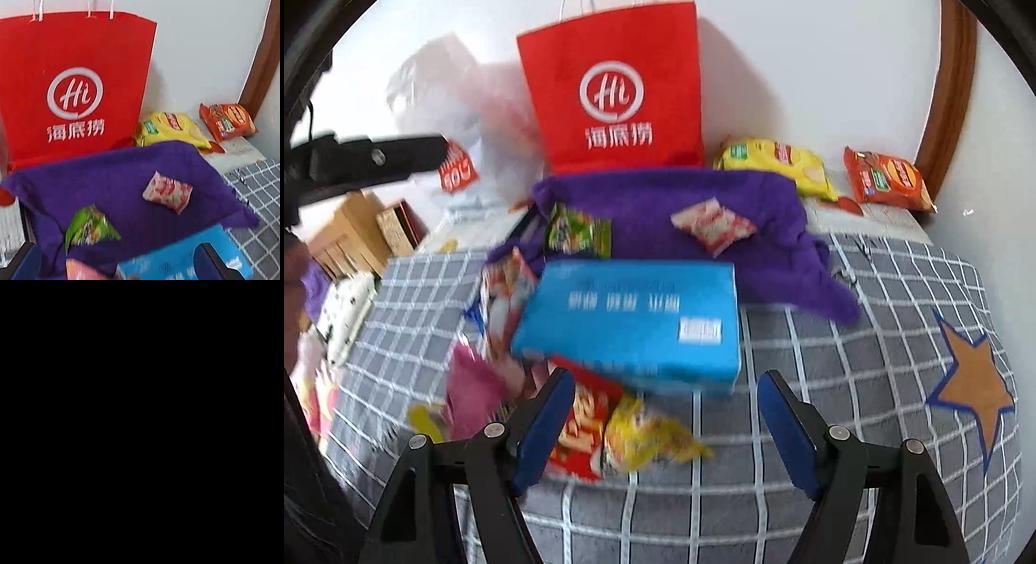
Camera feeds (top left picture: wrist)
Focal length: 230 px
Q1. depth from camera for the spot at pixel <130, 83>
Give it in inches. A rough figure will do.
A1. 14 in

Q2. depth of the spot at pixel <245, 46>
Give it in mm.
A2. 586 mm

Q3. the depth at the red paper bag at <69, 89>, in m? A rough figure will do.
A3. 0.32 m

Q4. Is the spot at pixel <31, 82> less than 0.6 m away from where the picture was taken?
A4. yes

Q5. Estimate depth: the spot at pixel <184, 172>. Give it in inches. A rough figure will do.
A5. 17 in

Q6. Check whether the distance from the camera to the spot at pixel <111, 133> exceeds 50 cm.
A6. no

